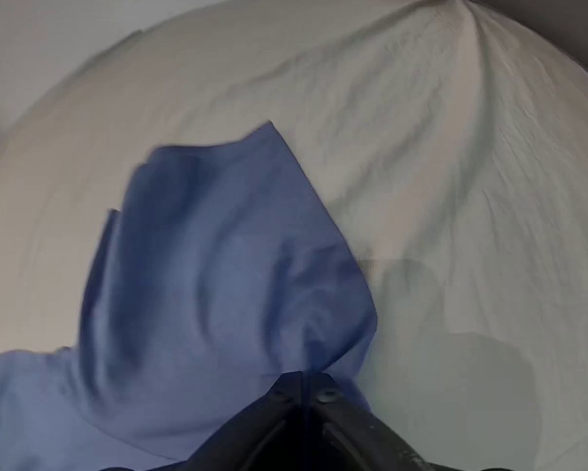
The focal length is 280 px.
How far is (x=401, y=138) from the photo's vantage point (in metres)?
0.178

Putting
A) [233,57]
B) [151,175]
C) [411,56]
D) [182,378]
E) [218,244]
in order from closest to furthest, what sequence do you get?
[182,378] → [218,244] → [151,175] → [411,56] → [233,57]

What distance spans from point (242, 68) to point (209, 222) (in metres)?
0.229

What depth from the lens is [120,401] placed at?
0.398ft

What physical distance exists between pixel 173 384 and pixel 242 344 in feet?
0.153

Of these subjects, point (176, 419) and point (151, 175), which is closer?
point (176, 419)

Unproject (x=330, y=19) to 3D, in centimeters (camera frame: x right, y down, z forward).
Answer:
(5.2, -35.5, 36.0)

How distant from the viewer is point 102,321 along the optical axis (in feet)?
0.468

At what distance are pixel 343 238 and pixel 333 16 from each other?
438 millimetres

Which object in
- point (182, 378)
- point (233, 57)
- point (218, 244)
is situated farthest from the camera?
point (233, 57)

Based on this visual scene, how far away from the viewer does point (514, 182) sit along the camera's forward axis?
0.143m

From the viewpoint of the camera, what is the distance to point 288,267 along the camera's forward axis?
13.6cm

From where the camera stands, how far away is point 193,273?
15.1 centimetres

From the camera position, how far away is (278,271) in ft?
0.446

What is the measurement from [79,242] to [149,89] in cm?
25.7

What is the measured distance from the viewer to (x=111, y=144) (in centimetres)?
27.0

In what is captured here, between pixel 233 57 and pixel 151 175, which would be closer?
pixel 151 175

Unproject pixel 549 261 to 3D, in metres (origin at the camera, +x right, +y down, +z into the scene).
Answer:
(0.146, 0.012, 0.112)

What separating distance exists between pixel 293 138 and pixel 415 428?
195 millimetres

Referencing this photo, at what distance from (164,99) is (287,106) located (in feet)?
0.587

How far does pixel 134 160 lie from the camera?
235 mm

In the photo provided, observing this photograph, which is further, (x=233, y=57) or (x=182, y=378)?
(x=233, y=57)

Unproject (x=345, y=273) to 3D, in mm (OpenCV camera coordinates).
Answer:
(25, 18, 131)
